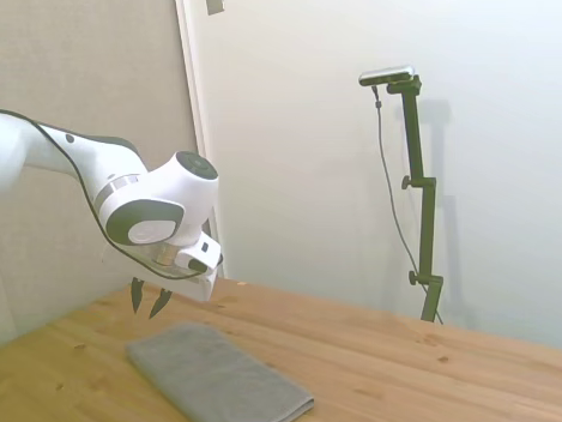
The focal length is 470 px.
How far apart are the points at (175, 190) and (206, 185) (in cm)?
4.6
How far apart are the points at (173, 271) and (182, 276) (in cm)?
1.8
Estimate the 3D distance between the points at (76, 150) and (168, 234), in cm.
17.4
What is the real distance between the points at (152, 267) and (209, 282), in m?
0.099
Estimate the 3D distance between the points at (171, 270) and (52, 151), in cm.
27.8
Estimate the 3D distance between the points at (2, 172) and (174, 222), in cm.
24.2
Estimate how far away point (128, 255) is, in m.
0.791
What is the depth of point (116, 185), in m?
0.643
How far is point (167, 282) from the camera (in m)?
0.807
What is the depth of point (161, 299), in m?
0.843
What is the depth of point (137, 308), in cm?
86.7
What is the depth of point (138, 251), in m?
0.780
